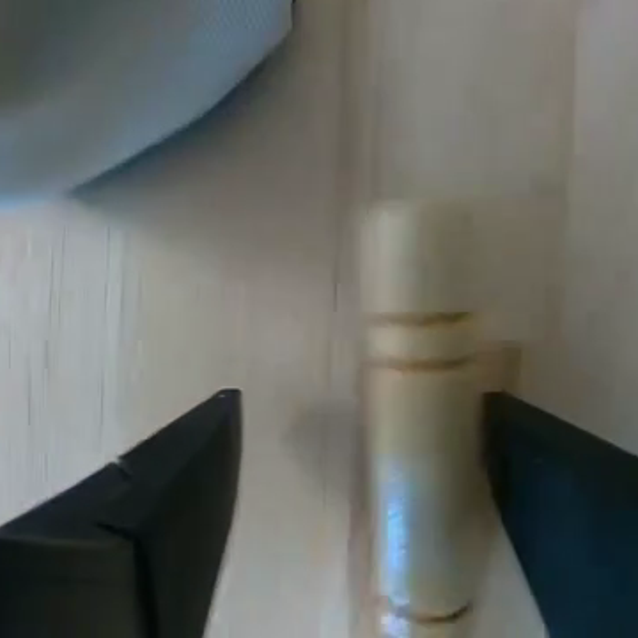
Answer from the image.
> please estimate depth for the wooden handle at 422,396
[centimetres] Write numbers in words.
Ten centimetres.
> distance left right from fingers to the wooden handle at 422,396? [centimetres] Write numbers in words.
Right one centimetre.
